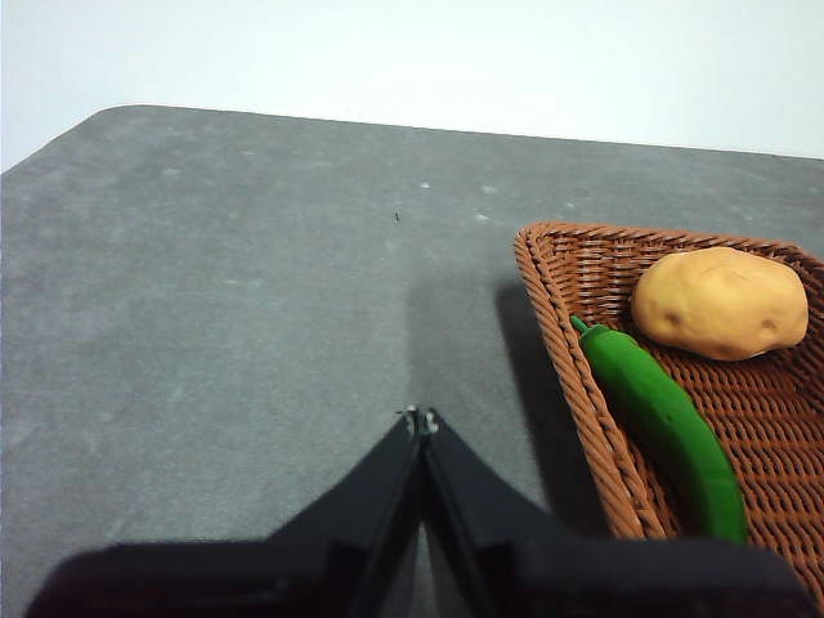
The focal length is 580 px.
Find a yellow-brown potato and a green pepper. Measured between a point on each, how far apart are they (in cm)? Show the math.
Yellow-brown potato: at (722, 303), depth ≈ 31.2 cm
Green pepper: at (662, 417), depth ≈ 26.3 cm
Offset across the image ≈ 7.3 cm
Depth offset = 31.2 − 26.3 = 4.9 cm
Distance = √(offset across the image² + depth offset²) = √(7.3² + 4.9²) = 8.8 cm
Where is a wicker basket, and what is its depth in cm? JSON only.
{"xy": [762, 402], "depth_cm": 31.7}
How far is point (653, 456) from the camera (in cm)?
26.8
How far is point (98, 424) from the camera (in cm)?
27.3
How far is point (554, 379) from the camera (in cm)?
33.5
